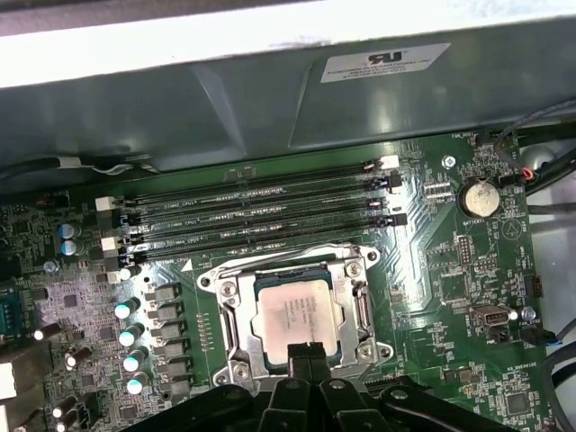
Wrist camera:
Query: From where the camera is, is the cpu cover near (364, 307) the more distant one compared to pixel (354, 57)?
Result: yes
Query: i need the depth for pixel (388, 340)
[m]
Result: 0.204 metres
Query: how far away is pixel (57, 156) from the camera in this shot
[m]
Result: 0.143 metres
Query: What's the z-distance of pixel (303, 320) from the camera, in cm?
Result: 19.3 centimetres
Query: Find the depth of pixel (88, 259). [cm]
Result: 19.5 centimetres
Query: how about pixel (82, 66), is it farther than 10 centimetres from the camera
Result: no
